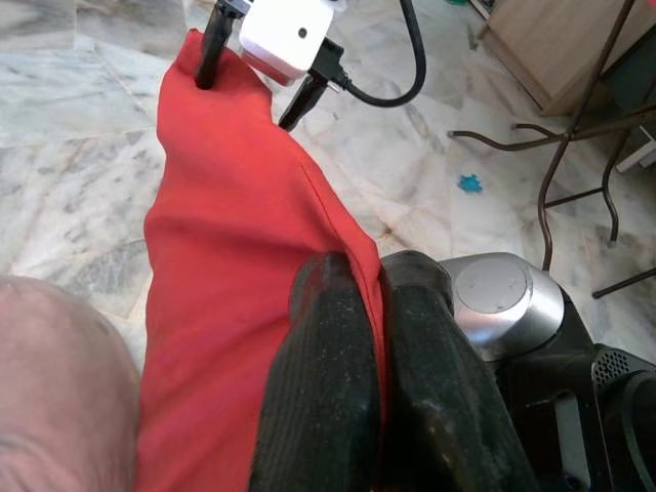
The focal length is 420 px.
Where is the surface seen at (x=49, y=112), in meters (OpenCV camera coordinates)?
(-0.669, -0.325, 0.982)

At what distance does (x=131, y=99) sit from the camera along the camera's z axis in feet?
3.592

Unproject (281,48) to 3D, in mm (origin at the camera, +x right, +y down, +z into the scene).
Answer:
(-25, -103, 213)

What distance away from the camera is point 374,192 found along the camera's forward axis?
128.2cm

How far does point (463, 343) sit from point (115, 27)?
58.15 inches

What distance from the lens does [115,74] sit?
1.117m

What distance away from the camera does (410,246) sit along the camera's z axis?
1.223m

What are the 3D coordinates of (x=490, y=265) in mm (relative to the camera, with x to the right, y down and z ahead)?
(135, 15, 343)

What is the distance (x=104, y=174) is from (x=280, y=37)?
0.900m

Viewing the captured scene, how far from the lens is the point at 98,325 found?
65.2cm

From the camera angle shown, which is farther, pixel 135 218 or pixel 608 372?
pixel 135 218

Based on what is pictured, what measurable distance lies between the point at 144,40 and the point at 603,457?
1.433 m

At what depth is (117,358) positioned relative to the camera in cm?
62.5

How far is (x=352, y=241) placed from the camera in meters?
0.081

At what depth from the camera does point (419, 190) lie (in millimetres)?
1368

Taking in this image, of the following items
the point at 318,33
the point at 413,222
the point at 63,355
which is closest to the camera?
the point at 318,33

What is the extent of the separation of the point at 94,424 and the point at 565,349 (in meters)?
0.529

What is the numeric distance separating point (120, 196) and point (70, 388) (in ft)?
1.785

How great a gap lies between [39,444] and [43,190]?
0.621m

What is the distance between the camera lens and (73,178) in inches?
36.32

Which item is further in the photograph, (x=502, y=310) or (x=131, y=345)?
(x=131, y=345)

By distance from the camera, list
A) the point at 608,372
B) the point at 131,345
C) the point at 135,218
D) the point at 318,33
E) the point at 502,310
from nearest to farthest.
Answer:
1. the point at 318,33
2. the point at 608,372
3. the point at 502,310
4. the point at 131,345
5. the point at 135,218

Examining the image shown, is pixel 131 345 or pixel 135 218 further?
pixel 135 218
